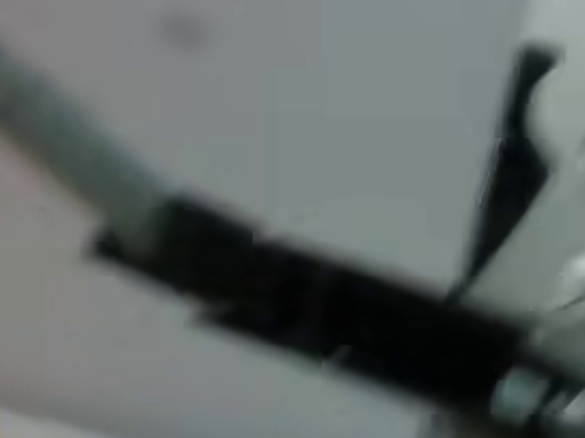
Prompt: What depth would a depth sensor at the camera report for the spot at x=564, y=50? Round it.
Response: roughly 99 in

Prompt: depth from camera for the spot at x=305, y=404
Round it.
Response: roughly 33 in

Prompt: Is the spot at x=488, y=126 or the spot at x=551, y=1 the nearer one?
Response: the spot at x=488, y=126

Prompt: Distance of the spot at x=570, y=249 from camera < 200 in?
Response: yes

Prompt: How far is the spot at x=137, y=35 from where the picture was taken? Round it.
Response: roughly 33 in

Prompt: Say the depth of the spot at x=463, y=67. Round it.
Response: roughly 32 in

